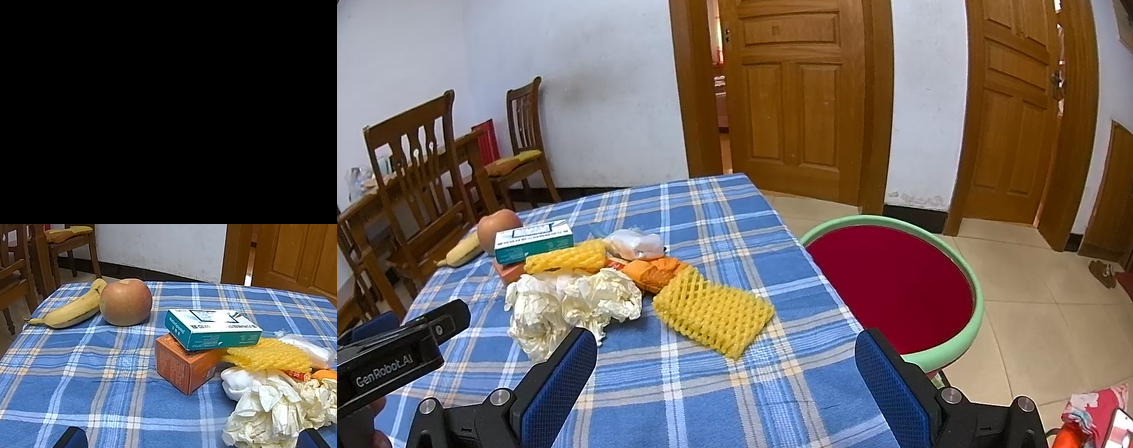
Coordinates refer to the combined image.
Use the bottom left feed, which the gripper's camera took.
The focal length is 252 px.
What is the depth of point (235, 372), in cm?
22.3
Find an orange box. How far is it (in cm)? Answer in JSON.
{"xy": [184, 368], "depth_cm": 23.1}
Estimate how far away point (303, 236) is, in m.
1.396
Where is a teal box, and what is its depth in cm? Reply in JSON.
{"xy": [213, 328], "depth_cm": 22.9}
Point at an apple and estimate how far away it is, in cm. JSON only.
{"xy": [126, 302], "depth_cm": 30.6}
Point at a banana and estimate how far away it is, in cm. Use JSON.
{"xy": [70, 312], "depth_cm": 31.8}
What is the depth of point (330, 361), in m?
0.248
